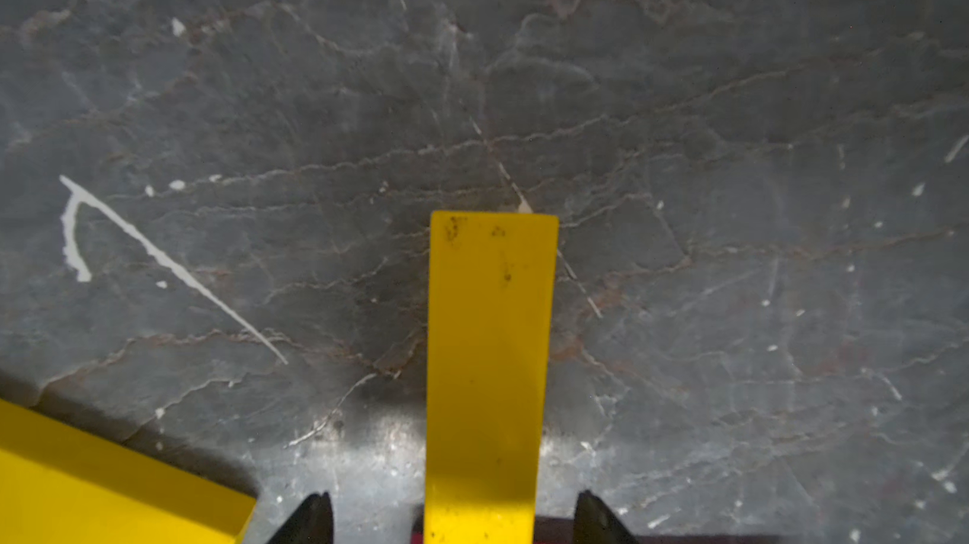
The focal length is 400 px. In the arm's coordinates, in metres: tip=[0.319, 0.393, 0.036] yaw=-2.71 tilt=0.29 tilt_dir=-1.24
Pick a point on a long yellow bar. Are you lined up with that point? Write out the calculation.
Long yellow bar: pixel (26, 488)
Going straight down, the gripper lands at: (466, 492)
Gap right in the image ≈ -0.111 m
Gap up in the image ≈ 0.001 m
Image right, in the arm's axes = (cos(yaw), sin(yaw)) = (cos(-2.71), sin(-2.71)) = (-0.908, -0.418)
Image up, in the arm's axes = (-sin(yaw), cos(yaw)) = (0.418, -0.908)
Move = gap right × image right + gap up × image up = -0.111 × (-0.908, -0.418) + 0.001 × (0.418, -0.908) = (0.101, 0.045) m
New position = tip + move = (0.319, 0.393) + (0.101, 0.045) = (0.420, 0.438) m
Length of the move = √(0.101² + 0.045²) = 0.111 m
Lined up (within 0.02 m)? 0.111 ≥ 0.02, so no
